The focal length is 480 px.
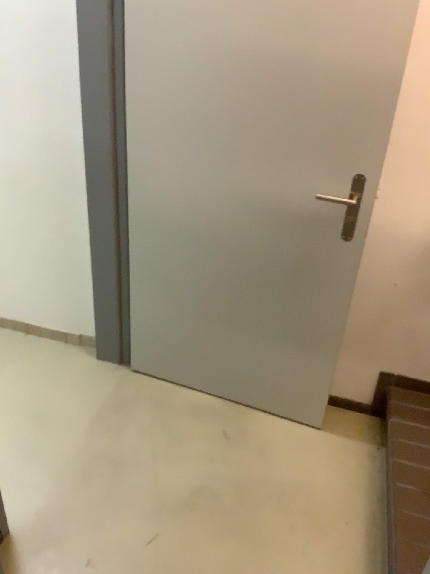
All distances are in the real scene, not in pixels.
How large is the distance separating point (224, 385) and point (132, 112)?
121 centimetres

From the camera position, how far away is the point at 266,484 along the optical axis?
178cm

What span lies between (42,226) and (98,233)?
31 centimetres

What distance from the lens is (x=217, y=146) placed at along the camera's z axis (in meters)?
1.70

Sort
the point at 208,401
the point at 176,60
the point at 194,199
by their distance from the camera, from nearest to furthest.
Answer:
the point at 176,60 → the point at 194,199 → the point at 208,401

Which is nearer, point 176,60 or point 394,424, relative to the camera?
point 176,60

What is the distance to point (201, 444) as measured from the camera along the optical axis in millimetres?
1937

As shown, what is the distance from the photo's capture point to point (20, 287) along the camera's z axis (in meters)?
2.45

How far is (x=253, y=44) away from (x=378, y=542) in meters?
1.67

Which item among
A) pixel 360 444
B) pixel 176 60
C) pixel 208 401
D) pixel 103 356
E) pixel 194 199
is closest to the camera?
pixel 176 60

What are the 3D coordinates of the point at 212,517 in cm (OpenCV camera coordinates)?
(0, 81, 164)

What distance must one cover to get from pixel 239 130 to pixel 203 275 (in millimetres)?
596

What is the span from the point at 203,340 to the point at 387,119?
1.13 m

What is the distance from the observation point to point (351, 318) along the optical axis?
6.55 ft

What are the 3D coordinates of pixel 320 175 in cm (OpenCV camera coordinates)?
(36, -36, 162)

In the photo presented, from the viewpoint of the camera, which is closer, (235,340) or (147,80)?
(147,80)

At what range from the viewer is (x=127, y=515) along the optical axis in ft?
5.35

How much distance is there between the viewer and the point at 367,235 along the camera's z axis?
1811 millimetres

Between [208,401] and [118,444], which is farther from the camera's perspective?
[208,401]

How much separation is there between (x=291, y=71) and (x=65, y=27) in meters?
0.91

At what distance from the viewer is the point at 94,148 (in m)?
1.94

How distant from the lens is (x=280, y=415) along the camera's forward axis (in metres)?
2.10

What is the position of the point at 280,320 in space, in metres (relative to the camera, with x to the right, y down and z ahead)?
(0.26, 0.16, 1.91)
